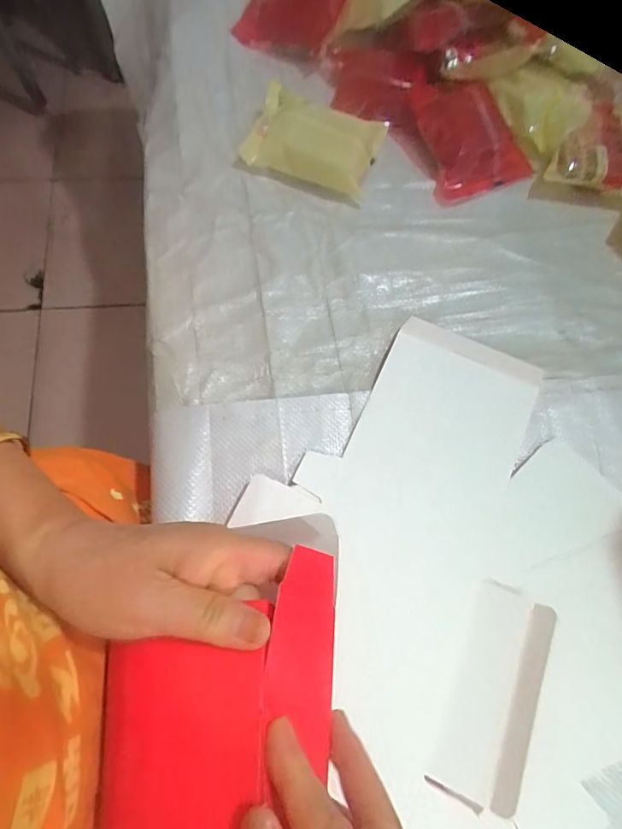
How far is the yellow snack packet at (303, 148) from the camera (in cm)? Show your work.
Endpoints: (255, 120), (371, 166)
Actual size ≈ 12.2 cm
Size in pixels = sqrt((371 - 255)^2 + (166 - 120)^2) = 125 px
Focal length ≈ 480 px
Distance = focal length * actual size / size in pixels = 480 * 12.2 / 125 = 46.8 cm
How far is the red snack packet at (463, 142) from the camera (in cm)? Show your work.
Endpoints: (444, 81), (477, 196)
Actual size ≈ 11.9 cm
Size in pixels = sqrt((477 - 444)^2 + (196 - 81)^2) = 120 px
Distance = focal length * actual size / size in pixels = 480 * 11.9 / 120 = 47.6 cm
